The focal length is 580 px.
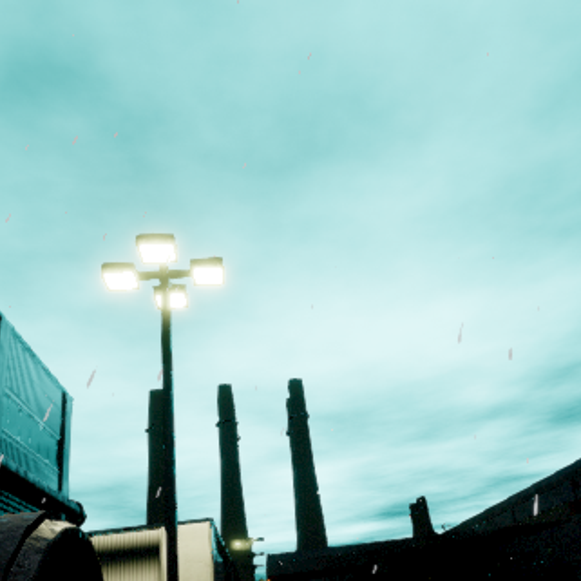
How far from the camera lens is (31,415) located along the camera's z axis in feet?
82.3

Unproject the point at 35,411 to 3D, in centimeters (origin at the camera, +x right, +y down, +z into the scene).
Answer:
(-1111, 553, 2547)

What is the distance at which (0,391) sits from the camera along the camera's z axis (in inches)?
856

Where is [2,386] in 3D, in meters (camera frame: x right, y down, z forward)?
(-10.70, 3.80, 21.97)

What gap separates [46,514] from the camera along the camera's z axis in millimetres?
3459

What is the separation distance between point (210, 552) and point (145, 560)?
1.33 m

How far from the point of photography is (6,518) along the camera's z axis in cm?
335

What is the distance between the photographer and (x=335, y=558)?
66323 mm

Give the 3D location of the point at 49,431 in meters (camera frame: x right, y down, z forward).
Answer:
(-11.19, 6.82, 27.00)

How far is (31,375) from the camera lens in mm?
25656

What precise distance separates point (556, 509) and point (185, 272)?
41.3 metres

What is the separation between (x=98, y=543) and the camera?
11335 mm

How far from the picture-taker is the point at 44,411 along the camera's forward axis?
26597 millimetres

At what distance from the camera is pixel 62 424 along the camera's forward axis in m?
28.6
